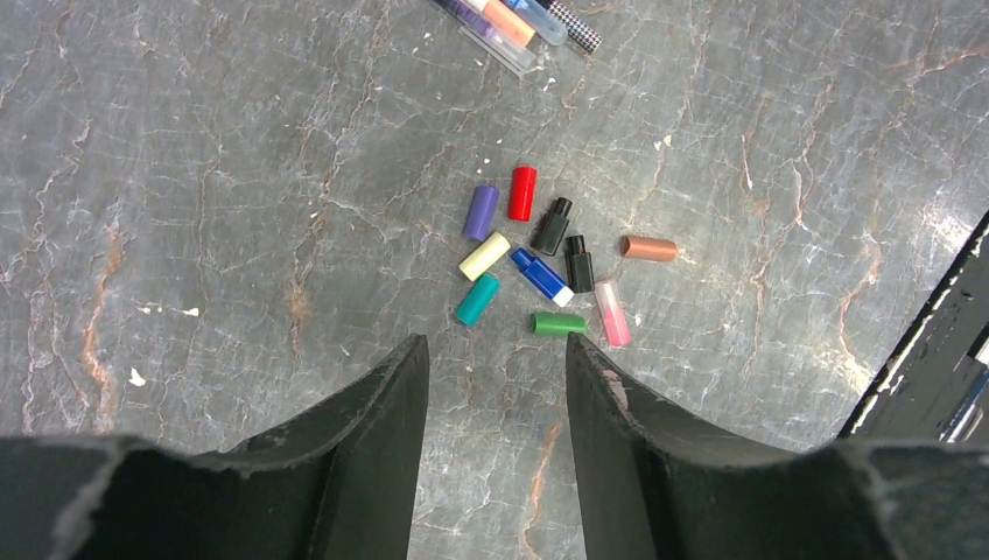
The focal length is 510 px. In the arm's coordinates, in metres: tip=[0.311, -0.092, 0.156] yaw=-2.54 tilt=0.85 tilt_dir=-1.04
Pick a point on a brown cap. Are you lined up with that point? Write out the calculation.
Brown cap: pixel (640, 247)
Going straight down, the gripper lands at: (477, 305)
Gap right in the image ≈ 0.096 m
Gap up in the image ≈ 0.032 m
Image right, in the arm's axes = (cos(yaw), sin(yaw)) = (cos(-2.54), sin(-2.54)) = (-0.824, -0.566)
Image up, in the arm's axes = (-sin(yaw), cos(yaw)) = (0.566, -0.824)
Move = gap right * image right + gap up * image up = 0.096 * (-0.824, -0.566) + 0.032 * (0.566, -0.824) = (-0.061, -0.081) m
New position = tip + move = (0.311, -0.092) + (-0.061, -0.081) = (0.250, -0.173) m
Length of the move = sqrt((-0.061)^2 + (-0.081)^2) = 0.101 m
Lined up (within 0.02 m)? 0.101 >= 0.02, so no
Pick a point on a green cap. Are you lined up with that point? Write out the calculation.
Green cap: pixel (551, 323)
Going straight down, the gripper lands at: (477, 305)
Gap right in the image ≈ 0.042 m
Gap up in the image ≈ -0.011 m
Image right, in the arm's axes = (cos(yaw), sin(yaw)) = (cos(-2.54), sin(-2.54)) = (-0.824, -0.566)
Image up, in the arm's axes = (-sin(yaw), cos(yaw)) = (0.566, -0.824)
Move = gap right * image right + gap up * image up = 0.042 * (-0.824, -0.566) + (-0.011) * (0.566, -0.824) = (-0.041, -0.015) m
New position = tip + move = (0.311, -0.092) + (-0.041, -0.015) = (0.270, -0.107) m
Length of the move = sqrt((-0.041)^2 + (-0.015)^2) = 0.044 m
Lined up (within 0.02 m)? 0.044 >= 0.02, so no
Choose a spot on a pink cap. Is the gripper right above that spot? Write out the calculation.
Pink cap: pixel (612, 314)
Going straight down, the gripper lands at: (477, 305)
Gap right in the image ≈ 0.079 m
Gap up in the image ≈ -0.007 m
Image right, in the arm's axes = (cos(yaw), sin(yaw)) = (cos(-2.54), sin(-2.54)) = (-0.824, -0.566)
Image up, in the arm's axes = (-sin(yaw), cos(yaw)) = (0.566, -0.824)
Move = gap right * image right + gap up * image up = 0.079 * (-0.824, -0.566) + (-0.007) * (0.566, -0.824) = (-0.069, -0.039) m
New position = tip + move = (0.311, -0.092) + (-0.069, -0.039) = (0.242, -0.131) m
Length of the move = sqrt((-0.069)^2 + (-0.039)^2) = 0.079 m
Lined up (within 0.02 m)? 0.079 >= 0.02, so no
